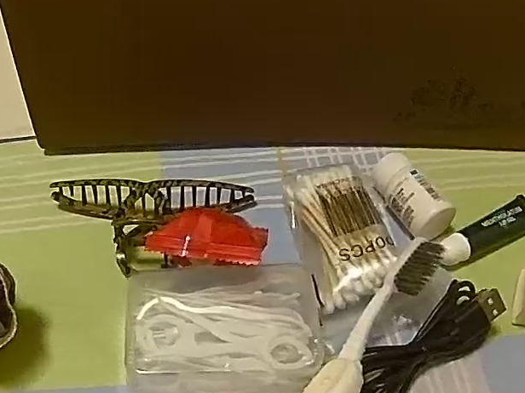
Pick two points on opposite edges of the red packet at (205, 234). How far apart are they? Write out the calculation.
True size ≈ 2.5 cm
Endpoints: (205, 208), (205, 264)
Apparent size = 264 - 208 = 56 px
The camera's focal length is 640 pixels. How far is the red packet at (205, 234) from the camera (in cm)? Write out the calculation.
Depth = focal length · true size / apparent size = 640 · 2.5 / 56 = 28.6 cm
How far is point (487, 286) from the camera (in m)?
0.295
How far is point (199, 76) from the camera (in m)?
0.319
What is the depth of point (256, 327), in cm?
27.6
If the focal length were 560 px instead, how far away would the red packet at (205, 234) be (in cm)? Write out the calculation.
Depth = focal length · true size / apparent size = 560 · 2.5 / 56 = 25.0 cm
